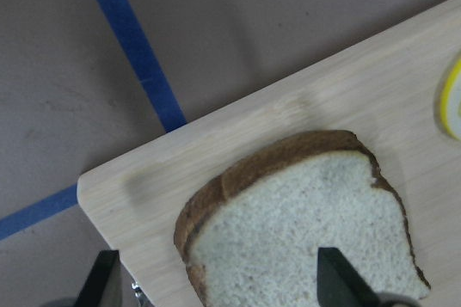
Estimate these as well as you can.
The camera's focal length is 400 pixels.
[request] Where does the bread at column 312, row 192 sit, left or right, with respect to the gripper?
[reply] Right.
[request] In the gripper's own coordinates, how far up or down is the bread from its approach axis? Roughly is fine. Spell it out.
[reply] Up: three centimetres.
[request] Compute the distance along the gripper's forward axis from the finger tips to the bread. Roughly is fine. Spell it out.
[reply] One centimetre.
